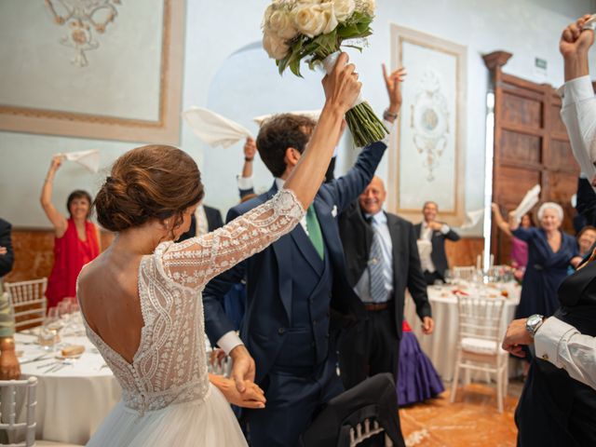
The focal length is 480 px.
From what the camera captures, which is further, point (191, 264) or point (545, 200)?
point (545, 200)

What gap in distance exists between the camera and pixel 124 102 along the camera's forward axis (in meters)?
5.21

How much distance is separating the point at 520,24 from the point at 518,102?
1466mm

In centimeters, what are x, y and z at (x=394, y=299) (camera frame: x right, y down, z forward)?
(62, 49, 310)

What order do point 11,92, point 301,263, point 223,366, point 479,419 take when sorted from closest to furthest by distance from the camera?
point 301,263, point 223,366, point 479,419, point 11,92

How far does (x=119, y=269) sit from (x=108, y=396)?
1.46m

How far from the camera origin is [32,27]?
15.9 ft

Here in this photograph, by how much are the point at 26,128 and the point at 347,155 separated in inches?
160

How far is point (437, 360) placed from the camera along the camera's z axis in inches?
188

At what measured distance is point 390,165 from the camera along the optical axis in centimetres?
719

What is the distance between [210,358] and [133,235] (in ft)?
4.97

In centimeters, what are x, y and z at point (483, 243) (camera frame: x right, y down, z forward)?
(321, 35, 826)

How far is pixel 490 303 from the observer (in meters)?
4.75

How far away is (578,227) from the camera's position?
6.93 metres

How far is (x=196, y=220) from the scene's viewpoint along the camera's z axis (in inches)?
182

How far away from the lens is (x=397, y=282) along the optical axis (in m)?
3.10

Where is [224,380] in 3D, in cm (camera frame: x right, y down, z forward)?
(-21, 45, 138)

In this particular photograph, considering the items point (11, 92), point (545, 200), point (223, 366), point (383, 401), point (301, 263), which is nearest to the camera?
point (383, 401)

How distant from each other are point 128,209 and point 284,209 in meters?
0.36

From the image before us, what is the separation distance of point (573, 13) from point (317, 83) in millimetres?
6134

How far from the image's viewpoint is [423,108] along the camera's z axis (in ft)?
25.0

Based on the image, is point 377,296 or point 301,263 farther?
point 377,296

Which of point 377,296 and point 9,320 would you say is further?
point 377,296
